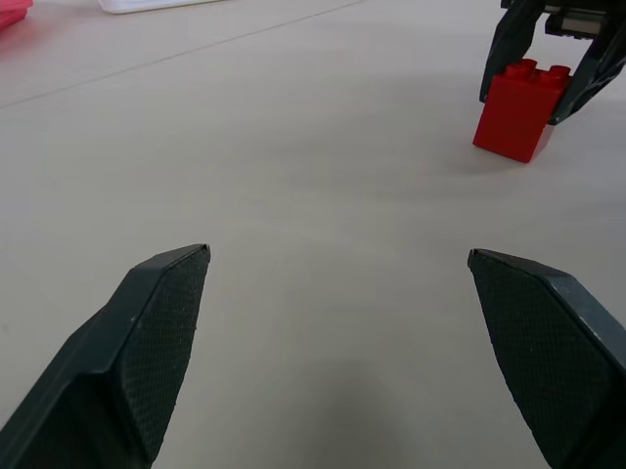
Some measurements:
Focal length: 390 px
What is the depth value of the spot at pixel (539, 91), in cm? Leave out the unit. 18.7
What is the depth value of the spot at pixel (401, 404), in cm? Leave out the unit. 10.5
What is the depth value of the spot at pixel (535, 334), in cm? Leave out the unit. 7.3
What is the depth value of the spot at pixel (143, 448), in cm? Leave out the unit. 6.4
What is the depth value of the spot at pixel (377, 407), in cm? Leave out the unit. 10.5
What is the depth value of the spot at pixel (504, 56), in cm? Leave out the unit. 20.6
